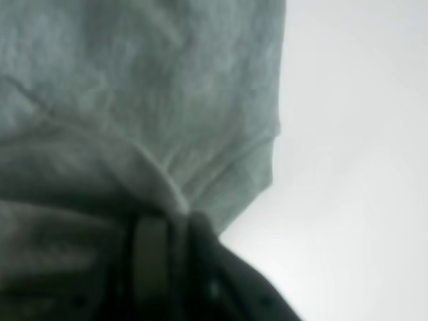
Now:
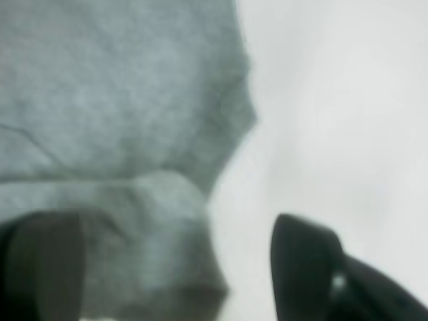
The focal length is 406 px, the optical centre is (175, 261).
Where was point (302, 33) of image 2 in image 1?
[373, 119]
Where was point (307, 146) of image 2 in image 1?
[347, 221]
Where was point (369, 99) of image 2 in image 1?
[403, 195]
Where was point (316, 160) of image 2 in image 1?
[350, 235]
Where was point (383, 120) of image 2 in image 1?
[406, 216]
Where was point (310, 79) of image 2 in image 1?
[367, 162]
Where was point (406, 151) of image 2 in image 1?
[414, 246]
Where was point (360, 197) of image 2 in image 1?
[371, 275]
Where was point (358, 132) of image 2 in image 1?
[387, 220]
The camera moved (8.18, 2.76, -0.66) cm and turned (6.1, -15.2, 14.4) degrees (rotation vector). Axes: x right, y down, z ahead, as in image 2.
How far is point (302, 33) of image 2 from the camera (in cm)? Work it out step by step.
Same point in image 1: (373, 119)
Lens distortion: small
With the camera's turn undone = (373, 119) rotated by (-6.1, 15.2, -14.4) degrees = (471, 82)
Disparity in x = 471 - 302 = 169 px
Pixels from centre = 471 - 175 = 296 px
Depth = (focal length · move right - pixels from centre · move ahead) / disparity = (406 · 8.18 - 296 · (-0.66)) / 169 = (3321.08 - (-195.36)) / 169 = 3516.44 / 169 = 20.8 cm
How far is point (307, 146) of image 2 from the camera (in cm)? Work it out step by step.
Same point in image 1: (347, 221)
Lens distortion: small
With the camera's turn undone = (347, 221) rotated by (-6.1, 15.2, -14.4) degrees = (476, 199)
Disparity in x = 476 - 307 = 169 px
Pixels from centre = 476 - 175 = 301 px
Depth = (focal length · move right - pixels from centre · move ahead) / disparity = (406 · 8.18 - 301 · (-0.66)) / 169 = (3321.08 - (-198.66)) / 169 = 3519.74 / 169 = 20.8 cm
